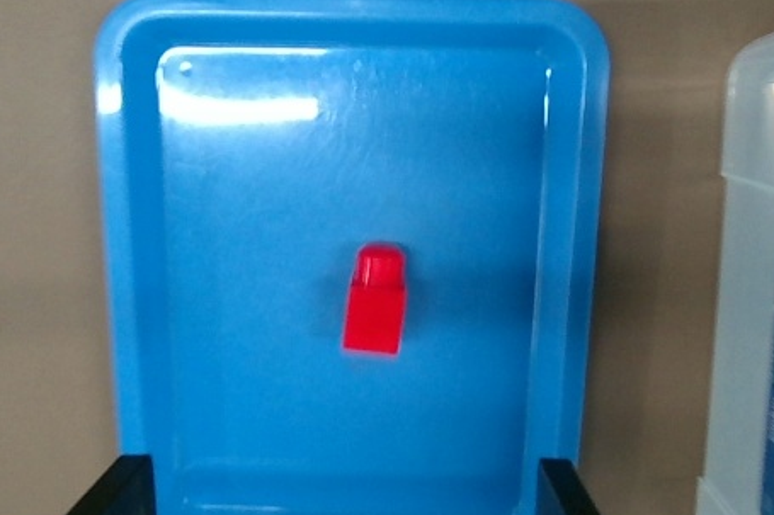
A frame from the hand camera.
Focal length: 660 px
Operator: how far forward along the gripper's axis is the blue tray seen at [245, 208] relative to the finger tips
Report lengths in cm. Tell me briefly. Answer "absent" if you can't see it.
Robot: About 22.0 centimetres along the axis.
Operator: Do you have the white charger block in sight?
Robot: no
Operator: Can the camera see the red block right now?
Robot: yes
